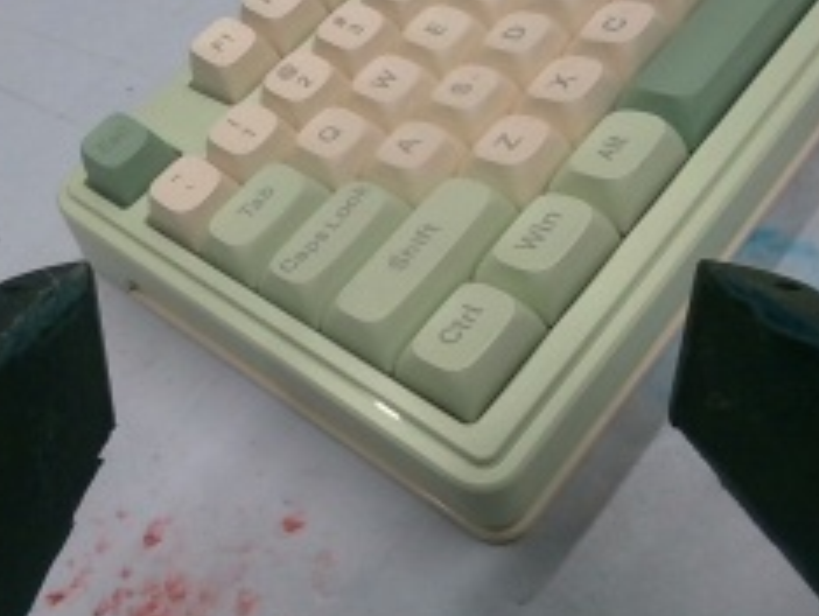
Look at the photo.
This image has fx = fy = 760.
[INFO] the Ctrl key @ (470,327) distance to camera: 13.0 centimetres
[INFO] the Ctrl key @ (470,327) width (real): 2.2 centimetres
